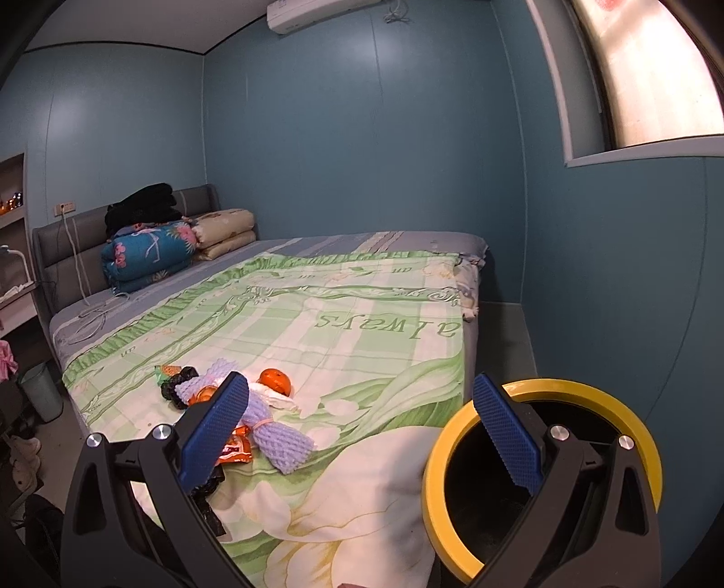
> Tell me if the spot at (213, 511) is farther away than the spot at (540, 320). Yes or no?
No
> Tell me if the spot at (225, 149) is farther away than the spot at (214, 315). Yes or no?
Yes
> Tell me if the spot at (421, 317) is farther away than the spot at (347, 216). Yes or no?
No
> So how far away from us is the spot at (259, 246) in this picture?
198.2cm
